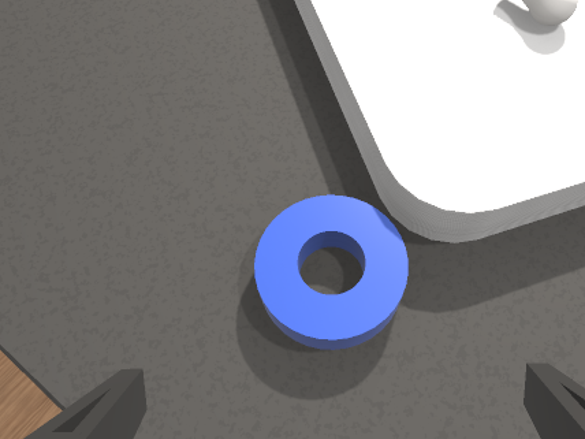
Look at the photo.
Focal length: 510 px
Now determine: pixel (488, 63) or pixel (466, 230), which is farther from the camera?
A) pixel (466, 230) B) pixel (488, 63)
B
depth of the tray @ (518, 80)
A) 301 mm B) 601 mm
A
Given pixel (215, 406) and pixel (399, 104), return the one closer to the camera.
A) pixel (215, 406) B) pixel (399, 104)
A
